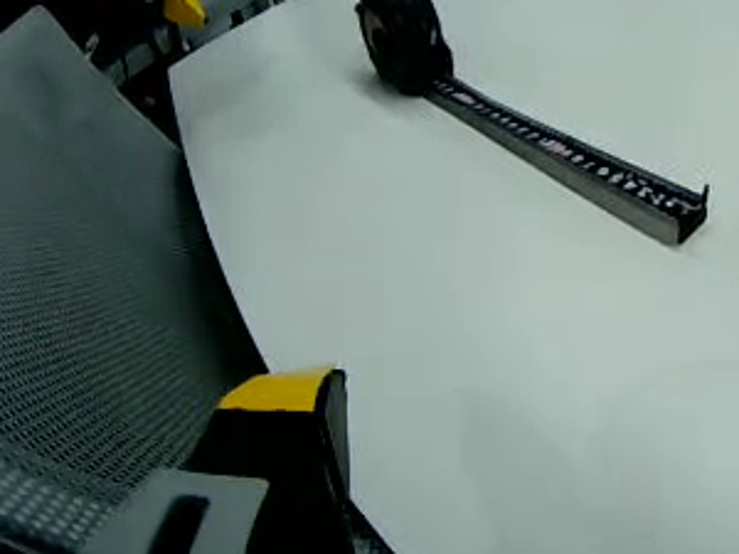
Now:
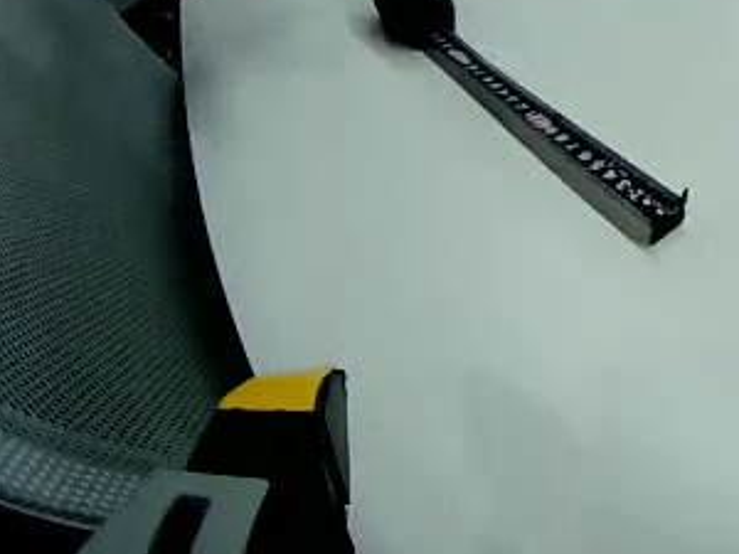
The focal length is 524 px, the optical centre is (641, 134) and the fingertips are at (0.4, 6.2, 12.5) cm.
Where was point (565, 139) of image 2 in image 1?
[580, 159]
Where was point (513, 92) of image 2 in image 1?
[522, 124]
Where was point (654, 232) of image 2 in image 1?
[681, 231]
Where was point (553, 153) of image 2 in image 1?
[570, 174]
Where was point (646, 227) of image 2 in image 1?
[673, 228]
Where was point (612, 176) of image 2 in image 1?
[632, 186]
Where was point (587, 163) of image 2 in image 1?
[606, 178]
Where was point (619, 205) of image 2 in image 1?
[643, 211]
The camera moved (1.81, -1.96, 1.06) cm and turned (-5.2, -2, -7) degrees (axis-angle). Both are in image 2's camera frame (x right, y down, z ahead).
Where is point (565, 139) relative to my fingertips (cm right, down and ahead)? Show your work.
In image 1: (580, 159)
Lens distortion: small
Corrected for the turn = (580, 159) rotated by (5.2, 2, 7) degrees = (599, 105)
Parallax in x = 599 - 565 = 34 px
Pixels from centre = 599 - 641 = -42 px
Depth = (focal length * move right - pixels from centre * move ahead) / parallax = (524 * 1.81 - (-42) * 1.06) / 34 = (948.44 - (-44.52)) / 34 = 992.96 / 34 = 29.2 cm
Right of the camera = (x - centre x) * depth / focal length = (565 - 641) * 29.2 / 524 = -4.2 cm
Down from the camera = (y - centre y) * depth / focal length = (139 - 134) * 29.2 / 524 = 0.3 cm
From the fingertips = (right, down, depth) - fingertips = (-4.2, 0.3, 29.2) - (0.4, 6.2, 12.5) = (-4.6, -5.9, 16.7) cm
Would closing now pinch that exact spot? no
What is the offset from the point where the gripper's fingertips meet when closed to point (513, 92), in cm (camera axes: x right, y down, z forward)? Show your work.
In image 1: (522, 124)
Lens distortion: small
Corrected for the turn = (522, 124) rotated by (5.2, 2, 7) degrees = (545, 63)
Parallax in x = 545 - 513 = 32 px
Pixels from centre = 545 - 641 = -96 px
Depth = (focal length * move right - pixels from centre * move ahead) / parallax = (524 * 1.81 - (-96) * 1.06) / 32 = (948.44 - (-101.76)) / 32 = 1050.2 / 32 = 32.8 cm
Right of the camera ~ -8.2 cm
Down from the camera ~ -2.7 cm
From the fingertips = (right, down, depth) - fingertips = (-8.2, -2.7, 32.8) - (0.4, 6.2, 12.5) = (-8.6, -8.9, 20.3) cm
Would closing now pinch that exact spot? no
